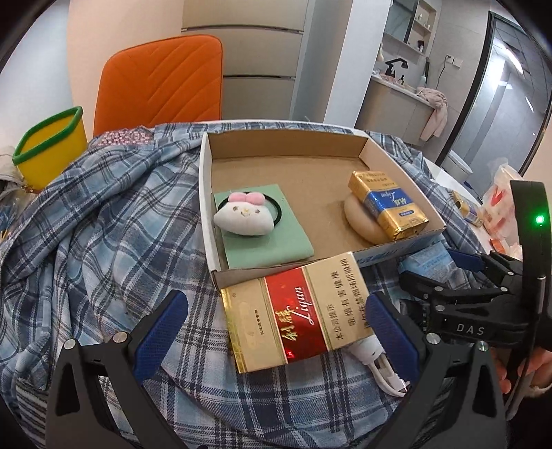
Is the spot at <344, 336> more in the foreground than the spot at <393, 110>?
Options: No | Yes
Yes
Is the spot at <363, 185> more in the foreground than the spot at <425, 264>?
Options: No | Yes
No
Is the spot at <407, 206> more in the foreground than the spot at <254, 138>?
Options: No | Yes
Yes
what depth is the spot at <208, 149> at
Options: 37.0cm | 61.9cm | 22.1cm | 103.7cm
22.1cm
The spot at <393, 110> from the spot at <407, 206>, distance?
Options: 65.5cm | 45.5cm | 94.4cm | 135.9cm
135.9cm
